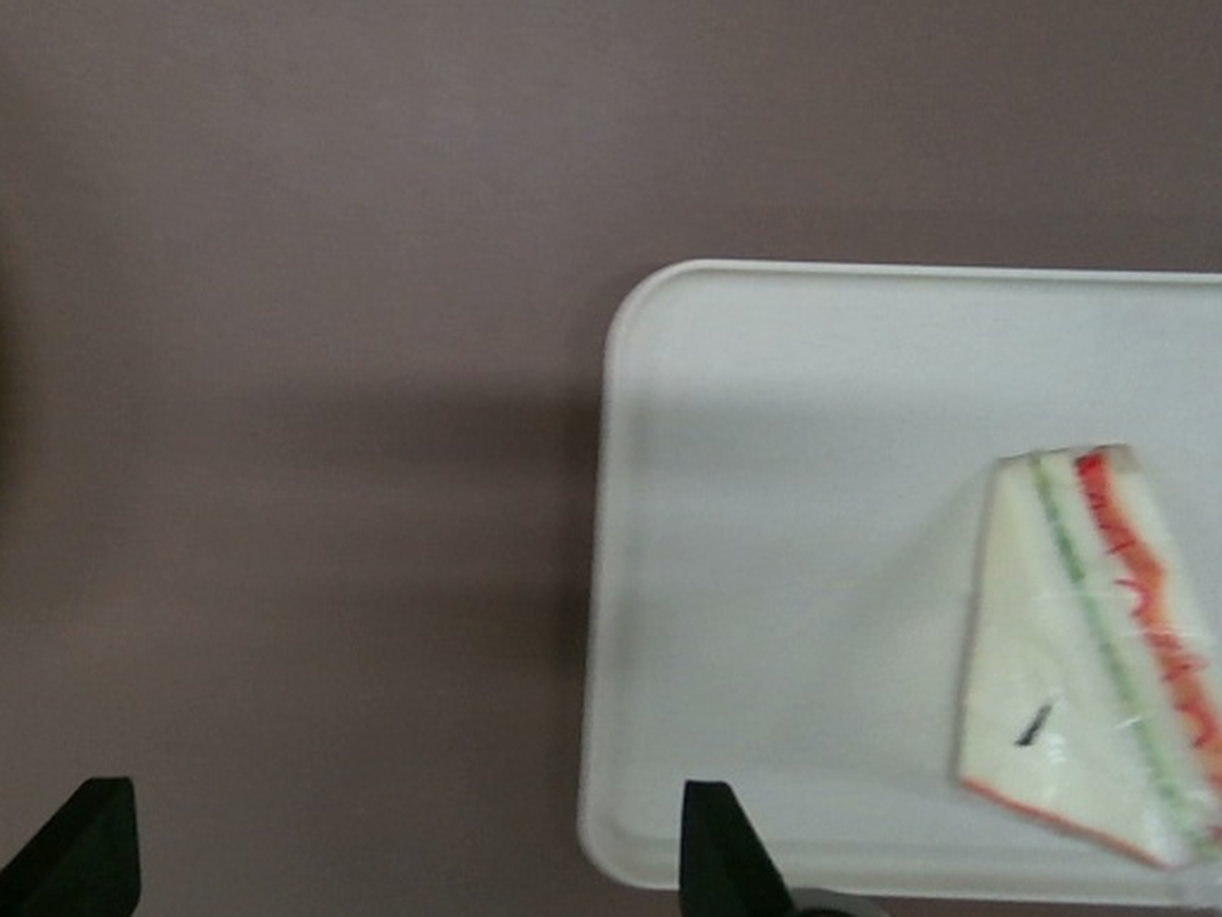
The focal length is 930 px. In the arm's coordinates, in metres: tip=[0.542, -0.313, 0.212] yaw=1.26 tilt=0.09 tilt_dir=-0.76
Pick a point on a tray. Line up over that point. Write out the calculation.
Tray: pixel (768, 506)
Where the gripper would land: (472, 498)
Error right in the picture ≈ 0.116 m
Error up in the picture ≈ -0.003 m
Picture right, in the arm's axes = (cos(yaw), sin(yaw)) = (cos(1.26), sin(1.26)) = (0.306, 0.952)
Picture up, in the arm's axes = (-sin(yaw), cos(yaw)) = (-0.952, 0.306)
Move = error right × picture right + error up × picture up = 0.116 × (0.306, 0.952) + (-0.003) × (-0.952, 0.306) = (0.038, 0.110) m
Goal = tip + move = (0.542, -0.313) + (0.038, 0.110) = (0.580, -0.203) m
Distance to move = √(0.038² + 0.110²) = 0.116 m
Already lined up (within 0.02 m)? 0.116 ≥ 0.02, so no
